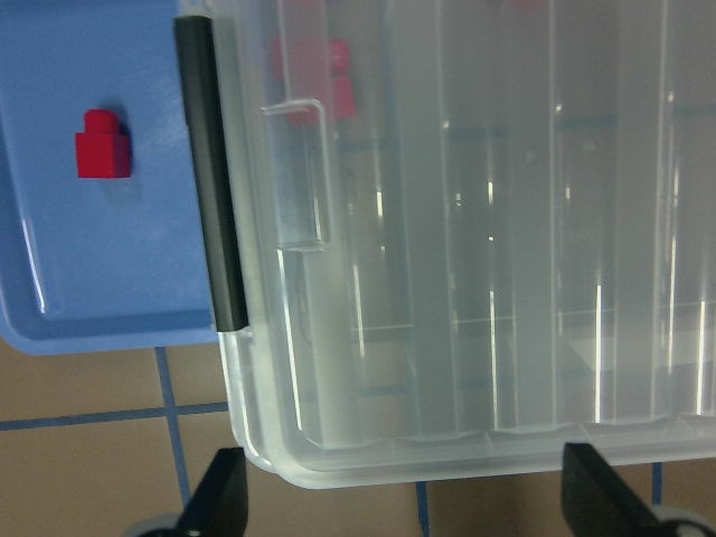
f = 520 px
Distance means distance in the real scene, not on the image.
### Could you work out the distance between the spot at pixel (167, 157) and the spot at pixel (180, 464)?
305 millimetres or so.

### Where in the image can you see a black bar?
(210, 180)

